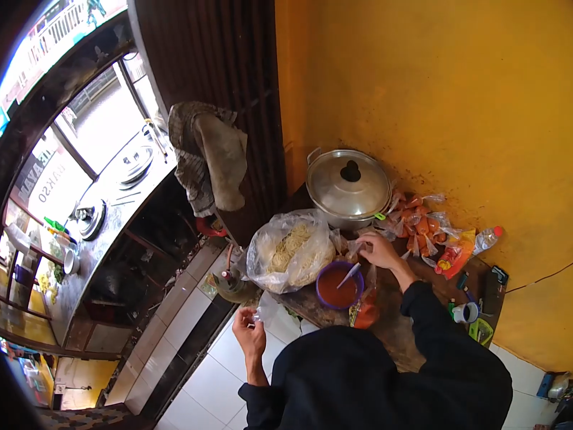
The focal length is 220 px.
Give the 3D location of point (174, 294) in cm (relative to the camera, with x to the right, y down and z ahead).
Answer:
(-92.4, 63.2, 154.5)

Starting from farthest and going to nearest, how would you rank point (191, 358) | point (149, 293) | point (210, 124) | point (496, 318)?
point (149, 293) → point (191, 358) → point (496, 318) → point (210, 124)

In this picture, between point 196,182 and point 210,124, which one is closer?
point 210,124

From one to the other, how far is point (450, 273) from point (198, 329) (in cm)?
144.7

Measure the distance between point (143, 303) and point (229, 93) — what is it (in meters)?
1.917

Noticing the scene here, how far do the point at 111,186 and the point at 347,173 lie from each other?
143.7cm

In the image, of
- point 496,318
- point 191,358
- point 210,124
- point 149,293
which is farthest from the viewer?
point 149,293

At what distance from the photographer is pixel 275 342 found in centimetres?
117.9

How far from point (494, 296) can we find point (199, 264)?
187.7cm

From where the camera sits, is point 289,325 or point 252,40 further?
point 289,325

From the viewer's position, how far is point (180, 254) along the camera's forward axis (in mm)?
1616

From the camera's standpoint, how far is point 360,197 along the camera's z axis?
59.8cm

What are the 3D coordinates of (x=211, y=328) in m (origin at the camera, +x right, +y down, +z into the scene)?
(-0.506, 0.726, 1.242)

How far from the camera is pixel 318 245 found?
601 mm

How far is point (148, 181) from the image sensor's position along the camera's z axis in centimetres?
112.9

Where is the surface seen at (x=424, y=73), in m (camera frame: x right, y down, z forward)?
(0.295, -0.324, 0.346)

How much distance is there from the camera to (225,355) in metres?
1.163

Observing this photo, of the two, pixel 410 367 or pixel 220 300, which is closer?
pixel 410 367

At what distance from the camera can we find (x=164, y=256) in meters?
1.579

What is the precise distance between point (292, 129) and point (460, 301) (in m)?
0.890

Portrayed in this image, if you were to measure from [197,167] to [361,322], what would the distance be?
55.6 cm

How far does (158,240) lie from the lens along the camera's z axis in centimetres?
152.5

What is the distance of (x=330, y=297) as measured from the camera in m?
0.582
